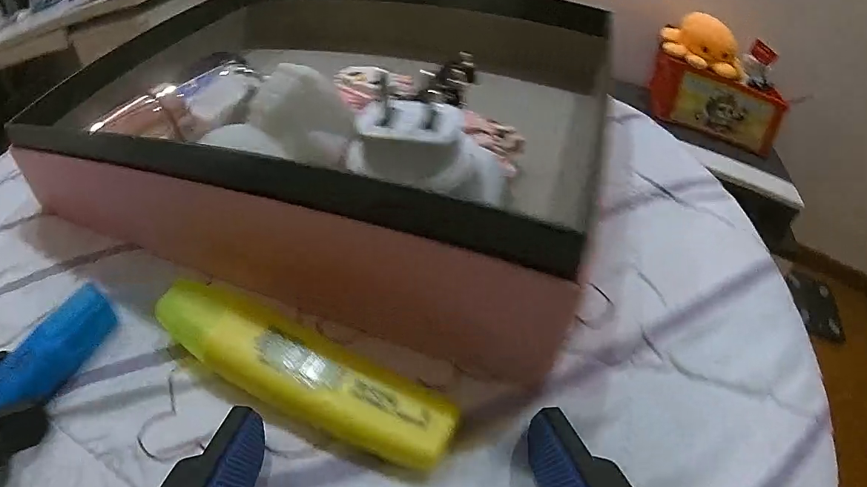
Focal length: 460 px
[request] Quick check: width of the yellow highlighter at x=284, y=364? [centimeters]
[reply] around 2.4 cm
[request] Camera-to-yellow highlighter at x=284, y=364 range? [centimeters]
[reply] around 12.2 cm
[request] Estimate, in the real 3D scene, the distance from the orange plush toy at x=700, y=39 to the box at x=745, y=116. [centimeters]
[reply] around 21.0 cm
